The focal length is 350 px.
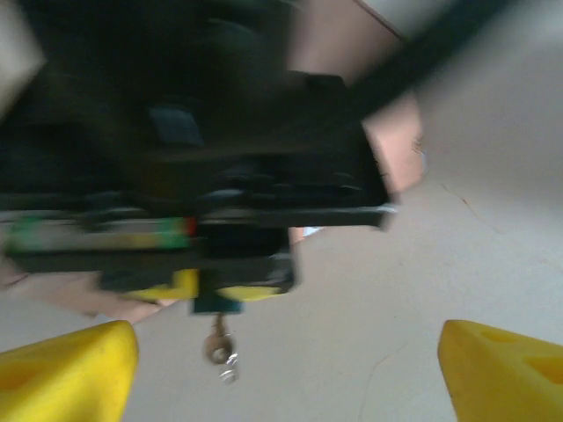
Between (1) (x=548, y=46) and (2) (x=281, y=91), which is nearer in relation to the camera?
(2) (x=281, y=91)

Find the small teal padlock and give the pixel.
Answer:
[217,304]

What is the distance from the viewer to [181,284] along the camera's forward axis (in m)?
0.109

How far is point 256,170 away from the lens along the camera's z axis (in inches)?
3.54

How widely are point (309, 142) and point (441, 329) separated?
140 mm

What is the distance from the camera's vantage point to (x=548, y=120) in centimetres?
20.2

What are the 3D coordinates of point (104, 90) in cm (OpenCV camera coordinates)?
(-3.3, -2.2, 6.3)

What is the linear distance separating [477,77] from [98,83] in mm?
253

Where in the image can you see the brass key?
(217, 345)

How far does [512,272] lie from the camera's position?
168 millimetres

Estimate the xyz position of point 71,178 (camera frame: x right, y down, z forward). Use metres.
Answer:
(-0.049, -0.007, 0.080)

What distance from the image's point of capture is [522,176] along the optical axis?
191 mm

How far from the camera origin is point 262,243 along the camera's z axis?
94 mm

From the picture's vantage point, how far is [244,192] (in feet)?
0.286

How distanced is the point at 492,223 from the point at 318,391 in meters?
0.128

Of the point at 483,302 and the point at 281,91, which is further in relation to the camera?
the point at 483,302

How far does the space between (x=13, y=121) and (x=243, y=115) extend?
0.205 ft

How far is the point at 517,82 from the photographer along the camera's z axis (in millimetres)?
223

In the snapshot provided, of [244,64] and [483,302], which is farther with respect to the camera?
[483,302]
